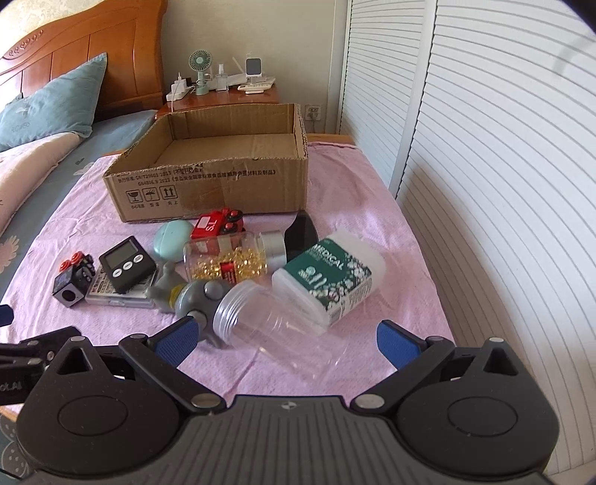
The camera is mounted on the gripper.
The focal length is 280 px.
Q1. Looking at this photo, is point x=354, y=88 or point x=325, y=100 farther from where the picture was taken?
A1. point x=325, y=100

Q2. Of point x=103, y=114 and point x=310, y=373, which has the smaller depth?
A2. point x=310, y=373

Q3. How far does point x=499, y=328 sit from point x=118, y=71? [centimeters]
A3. 149.9

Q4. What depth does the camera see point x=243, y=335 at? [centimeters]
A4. 20.2

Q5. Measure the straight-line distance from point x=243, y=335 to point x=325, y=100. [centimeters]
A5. 138.2

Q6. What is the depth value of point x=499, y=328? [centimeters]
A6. 35.0

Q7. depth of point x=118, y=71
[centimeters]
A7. 83.0

